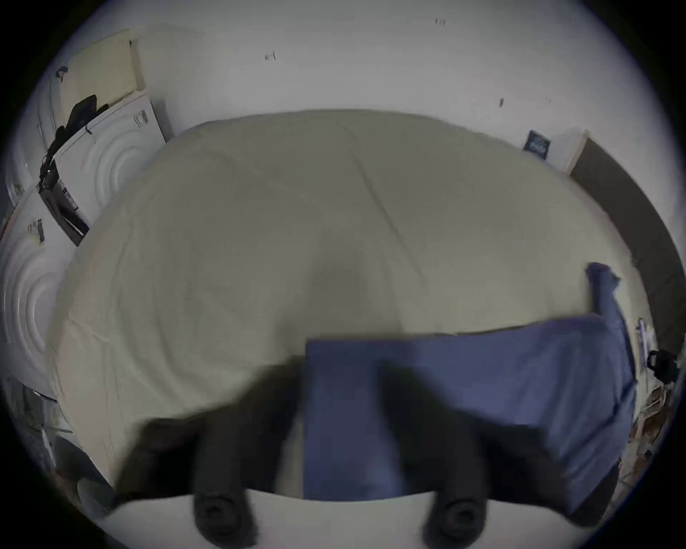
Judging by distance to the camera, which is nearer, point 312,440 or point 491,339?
point 312,440

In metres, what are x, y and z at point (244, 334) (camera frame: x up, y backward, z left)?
(-0.049, -0.151, 0.082)

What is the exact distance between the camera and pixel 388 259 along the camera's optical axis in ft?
0.631

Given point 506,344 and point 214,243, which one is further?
point 214,243

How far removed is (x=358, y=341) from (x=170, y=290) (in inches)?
8.15

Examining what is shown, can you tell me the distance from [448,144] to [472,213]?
1.008 feet

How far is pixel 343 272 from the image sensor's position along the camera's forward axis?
0.184 meters

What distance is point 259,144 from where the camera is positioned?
0.361m

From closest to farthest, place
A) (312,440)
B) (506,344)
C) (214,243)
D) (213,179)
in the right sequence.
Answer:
(312,440) → (506,344) → (214,243) → (213,179)

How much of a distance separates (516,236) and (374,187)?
0.727 feet

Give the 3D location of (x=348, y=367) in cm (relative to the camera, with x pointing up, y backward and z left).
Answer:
(-6.9, -14.3, -0.4)

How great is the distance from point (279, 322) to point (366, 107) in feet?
2.826

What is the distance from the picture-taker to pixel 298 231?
8.35 inches

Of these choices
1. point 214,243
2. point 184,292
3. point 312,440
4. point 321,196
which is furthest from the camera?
point 321,196

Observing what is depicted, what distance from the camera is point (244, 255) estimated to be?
0.194 meters

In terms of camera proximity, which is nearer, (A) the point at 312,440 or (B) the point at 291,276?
(A) the point at 312,440

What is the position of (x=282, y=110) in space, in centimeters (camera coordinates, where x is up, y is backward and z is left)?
(69.4, -64.0, 25.6)

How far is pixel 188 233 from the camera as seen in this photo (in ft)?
0.706

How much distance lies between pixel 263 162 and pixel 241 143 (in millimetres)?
169

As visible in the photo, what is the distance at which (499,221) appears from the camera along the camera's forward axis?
0.236 m

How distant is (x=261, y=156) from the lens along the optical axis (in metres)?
0.322

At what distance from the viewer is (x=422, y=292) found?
0.173 meters

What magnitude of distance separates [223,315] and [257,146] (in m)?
0.377
